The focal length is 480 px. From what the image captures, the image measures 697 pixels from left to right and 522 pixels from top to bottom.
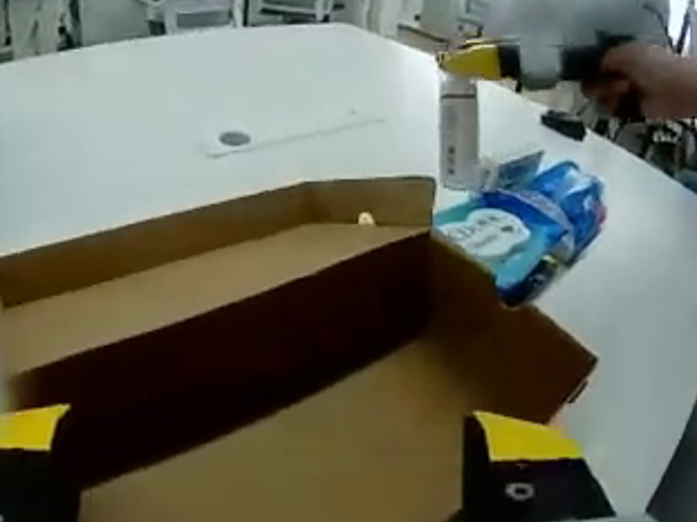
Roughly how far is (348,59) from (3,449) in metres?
0.989

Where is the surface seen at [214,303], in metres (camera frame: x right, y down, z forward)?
(-0.072, 0.024, 0.249)

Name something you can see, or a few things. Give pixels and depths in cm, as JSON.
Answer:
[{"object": "open shoe box", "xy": [274, 399], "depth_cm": 30.4}, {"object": "white bottle", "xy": [458, 128], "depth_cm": 38.0}]

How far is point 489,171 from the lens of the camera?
0.515 meters

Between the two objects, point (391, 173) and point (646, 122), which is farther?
point (391, 173)

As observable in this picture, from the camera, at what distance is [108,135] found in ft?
1.791

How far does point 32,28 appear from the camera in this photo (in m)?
1.973

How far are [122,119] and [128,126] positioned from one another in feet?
0.080

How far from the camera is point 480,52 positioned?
13.17 inches

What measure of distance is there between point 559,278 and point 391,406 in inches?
9.85

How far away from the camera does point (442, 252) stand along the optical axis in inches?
12.78

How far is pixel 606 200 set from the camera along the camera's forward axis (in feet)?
2.030

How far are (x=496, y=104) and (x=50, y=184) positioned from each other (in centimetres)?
78.6

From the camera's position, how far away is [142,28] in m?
2.517

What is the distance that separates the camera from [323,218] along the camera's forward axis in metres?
0.432

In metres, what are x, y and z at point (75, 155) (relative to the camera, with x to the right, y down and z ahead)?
(-0.332, -0.123, 0.497)

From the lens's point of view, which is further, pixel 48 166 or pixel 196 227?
pixel 48 166
